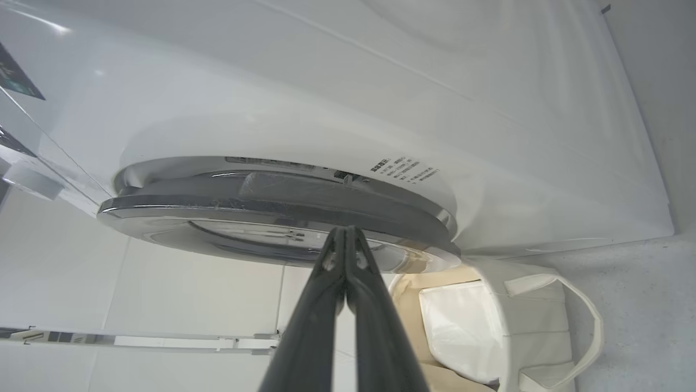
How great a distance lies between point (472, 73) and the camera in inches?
10.82

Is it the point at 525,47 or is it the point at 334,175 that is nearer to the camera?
the point at 334,175

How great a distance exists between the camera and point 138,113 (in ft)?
0.604

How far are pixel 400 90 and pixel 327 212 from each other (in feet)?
0.379

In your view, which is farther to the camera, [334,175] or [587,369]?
[587,369]

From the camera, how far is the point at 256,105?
16.7 cm

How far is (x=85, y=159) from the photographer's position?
25.1 cm

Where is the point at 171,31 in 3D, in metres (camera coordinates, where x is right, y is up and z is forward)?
(-0.093, 0.086, 0.139)

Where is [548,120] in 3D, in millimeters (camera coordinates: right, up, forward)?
(252, 92, 328)

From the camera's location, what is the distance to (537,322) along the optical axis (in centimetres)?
45.1

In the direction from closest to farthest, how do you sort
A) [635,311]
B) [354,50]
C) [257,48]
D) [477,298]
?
[257,48] < [354,50] < [635,311] < [477,298]

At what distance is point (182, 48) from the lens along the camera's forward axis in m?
0.140

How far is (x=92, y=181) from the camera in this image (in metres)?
0.299

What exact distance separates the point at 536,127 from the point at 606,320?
371 mm

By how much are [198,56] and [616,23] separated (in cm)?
83.3

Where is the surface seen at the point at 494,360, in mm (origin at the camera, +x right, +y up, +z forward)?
(275, -309, 487)

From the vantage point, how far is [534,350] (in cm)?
43.2

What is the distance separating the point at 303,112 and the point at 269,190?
0.084 m

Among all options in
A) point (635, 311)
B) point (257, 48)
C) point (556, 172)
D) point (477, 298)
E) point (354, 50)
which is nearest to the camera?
point (257, 48)

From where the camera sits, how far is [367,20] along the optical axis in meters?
0.215

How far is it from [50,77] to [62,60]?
2.3 cm

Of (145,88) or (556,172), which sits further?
(556,172)

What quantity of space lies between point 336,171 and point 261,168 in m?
0.067
